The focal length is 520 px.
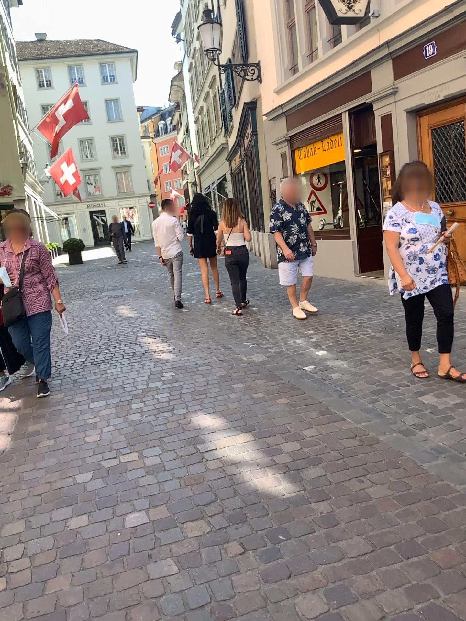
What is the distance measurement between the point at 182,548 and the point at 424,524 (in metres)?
1.01

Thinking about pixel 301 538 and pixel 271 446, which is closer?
pixel 301 538

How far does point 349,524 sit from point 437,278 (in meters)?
2.09

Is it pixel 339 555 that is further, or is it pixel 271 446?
pixel 271 446

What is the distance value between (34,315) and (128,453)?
1.86 m

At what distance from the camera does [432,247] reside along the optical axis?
364 centimetres

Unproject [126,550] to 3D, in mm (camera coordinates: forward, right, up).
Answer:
(2152, -446, -1002)

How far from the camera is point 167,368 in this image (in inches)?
188

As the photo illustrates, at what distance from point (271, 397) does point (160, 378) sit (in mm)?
1150

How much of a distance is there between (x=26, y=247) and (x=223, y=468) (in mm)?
2624

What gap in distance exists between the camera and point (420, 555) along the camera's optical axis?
1963 mm

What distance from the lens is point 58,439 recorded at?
3363 mm

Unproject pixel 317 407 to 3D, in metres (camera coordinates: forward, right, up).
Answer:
(3.54, 0.57, -0.67)

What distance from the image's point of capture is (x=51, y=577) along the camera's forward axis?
2043mm

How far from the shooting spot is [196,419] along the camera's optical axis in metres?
3.49

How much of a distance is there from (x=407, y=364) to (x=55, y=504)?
9.46 feet

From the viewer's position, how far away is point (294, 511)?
7.60ft

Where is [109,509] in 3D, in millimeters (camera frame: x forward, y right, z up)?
(2469, -592, -954)

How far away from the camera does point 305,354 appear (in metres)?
4.84

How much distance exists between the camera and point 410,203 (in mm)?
3678
